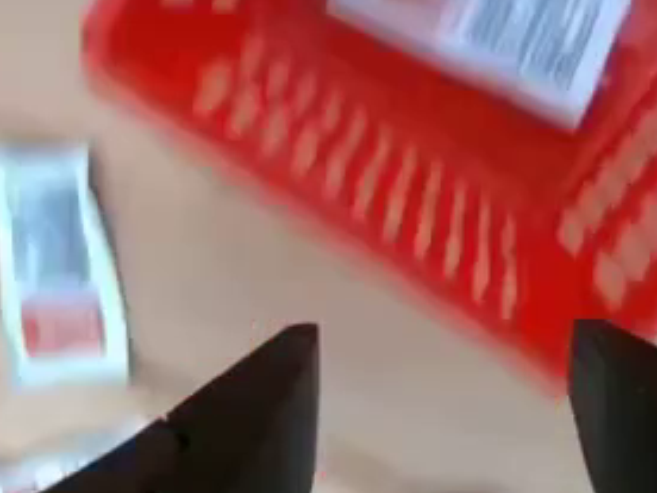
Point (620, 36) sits 6.7 inches from the camera.
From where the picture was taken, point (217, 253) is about 8.0 inches away.
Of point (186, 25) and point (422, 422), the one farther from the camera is point (422, 422).
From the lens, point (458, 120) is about 7.1 inches away.
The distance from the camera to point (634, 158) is 6.4 inches.
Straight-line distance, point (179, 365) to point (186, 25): 3.8 inches.
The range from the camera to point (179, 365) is 8.4 inches.
